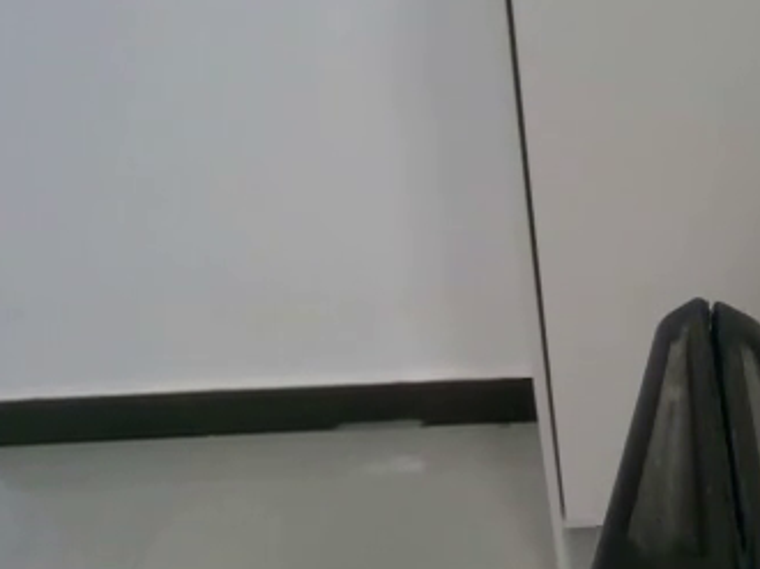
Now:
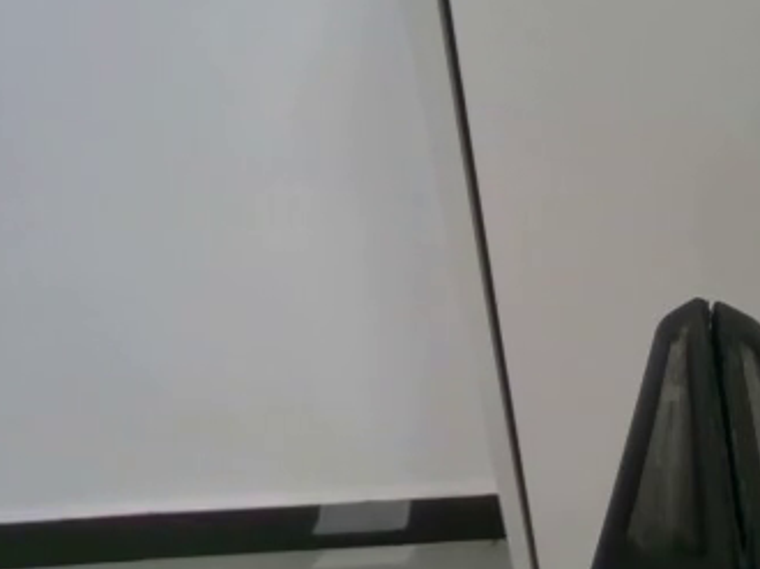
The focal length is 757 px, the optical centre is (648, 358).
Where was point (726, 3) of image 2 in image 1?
out of view
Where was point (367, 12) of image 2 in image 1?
out of view
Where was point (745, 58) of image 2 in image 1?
out of view
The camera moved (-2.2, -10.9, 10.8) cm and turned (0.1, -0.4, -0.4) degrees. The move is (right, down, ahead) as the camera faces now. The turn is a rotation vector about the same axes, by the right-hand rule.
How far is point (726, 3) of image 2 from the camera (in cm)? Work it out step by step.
Same point in image 1: out of view, so can't triangulate
Depth by eye ≈ 21.9 cm
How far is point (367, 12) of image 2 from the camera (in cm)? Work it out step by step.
Same point in image 1: out of view, so can't triangulate
Depth by eye ≈ 43.8 cm
